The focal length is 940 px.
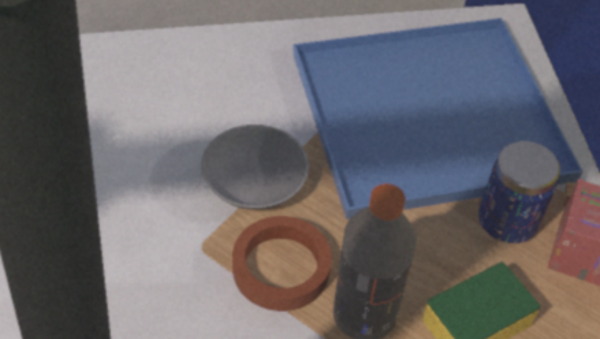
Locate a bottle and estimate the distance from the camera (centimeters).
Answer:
(375, 265), 82.1 centimeters

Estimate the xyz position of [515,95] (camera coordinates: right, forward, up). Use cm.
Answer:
(26.4, 114.5, 9.1)

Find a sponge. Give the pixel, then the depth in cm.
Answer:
(480, 313), 90.6 cm

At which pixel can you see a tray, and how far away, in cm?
[425,111], 112.0 cm

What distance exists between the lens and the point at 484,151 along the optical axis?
108.5 centimetres

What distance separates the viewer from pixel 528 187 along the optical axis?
0.931 m

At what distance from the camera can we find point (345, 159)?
1.068m

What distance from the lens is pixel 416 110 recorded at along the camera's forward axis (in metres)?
1.121

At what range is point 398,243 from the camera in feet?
2.677

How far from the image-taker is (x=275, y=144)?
105.7 centimetres

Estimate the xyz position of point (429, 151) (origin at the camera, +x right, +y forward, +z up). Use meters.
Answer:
(0.150, 1.082, 0.021)

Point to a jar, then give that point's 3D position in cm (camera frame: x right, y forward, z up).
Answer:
(518, 192), at (22.0, 93.9, -2.3)

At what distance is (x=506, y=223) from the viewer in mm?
978

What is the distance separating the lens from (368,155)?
3.521 feet
